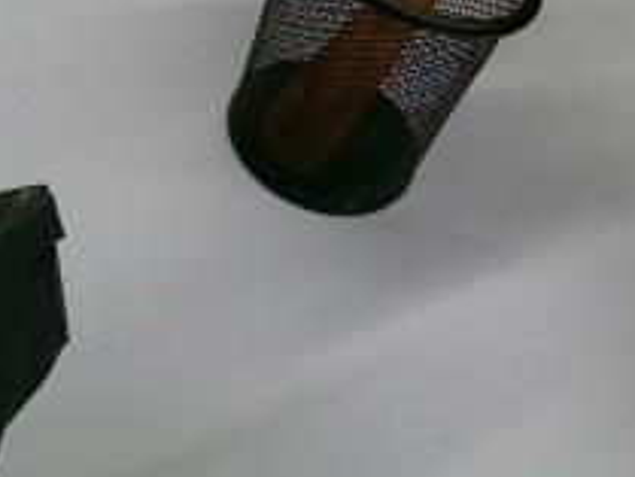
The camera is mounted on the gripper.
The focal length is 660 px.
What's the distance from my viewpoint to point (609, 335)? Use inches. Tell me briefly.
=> Point (609, 335) appears at a camera distance of 10.6 inches.
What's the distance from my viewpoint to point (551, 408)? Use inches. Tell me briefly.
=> Point (551, 408) appears at a camera distance of 9.5 inches.
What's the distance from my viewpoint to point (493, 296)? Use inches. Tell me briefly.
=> Point (493, 296) appears at a camera distance of 10.3 inches.
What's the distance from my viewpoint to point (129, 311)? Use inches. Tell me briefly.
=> Point (129, 311) appears at a camera distance of 8.4 inches.
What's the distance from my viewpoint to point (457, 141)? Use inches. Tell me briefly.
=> Point (457, 141) appears at a camera distance of 12.1 inches.
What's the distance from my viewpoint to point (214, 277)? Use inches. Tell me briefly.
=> Point (214, 277) appears at a camera distance of 9.0 inches.
